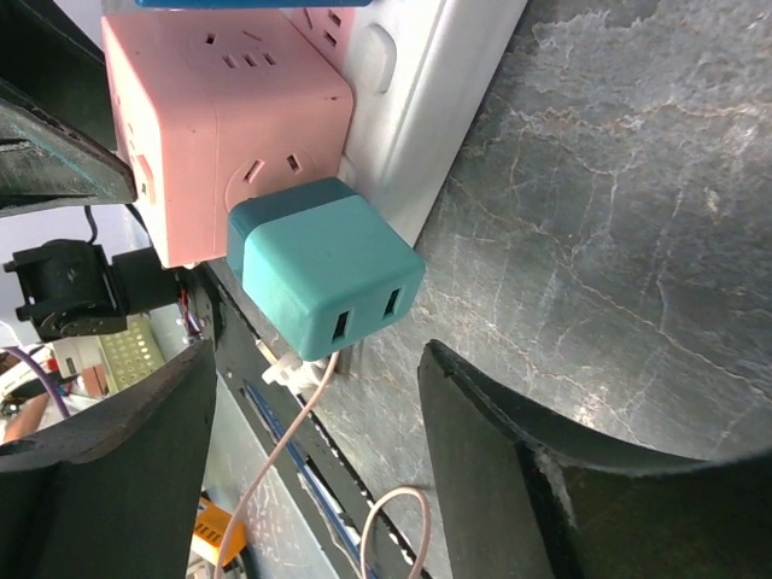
Cropping in from just one edge, from which edge, top or bottom, would the teal plug survive longer than the long white power strip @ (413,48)?
top
Using the usual image convention with the origin at the top-left corner, which has a smaller row index: the teal plug or the long white power strip?
the long white power strip
